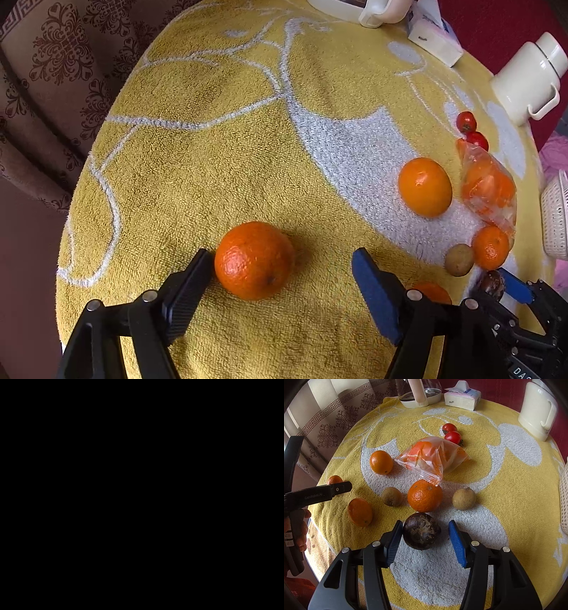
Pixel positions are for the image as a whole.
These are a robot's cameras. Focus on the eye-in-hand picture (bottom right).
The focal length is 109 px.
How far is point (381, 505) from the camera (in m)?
0.151
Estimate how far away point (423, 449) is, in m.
0.111
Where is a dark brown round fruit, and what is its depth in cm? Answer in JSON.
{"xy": [421, 530], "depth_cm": 10.4}
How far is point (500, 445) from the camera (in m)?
0.156
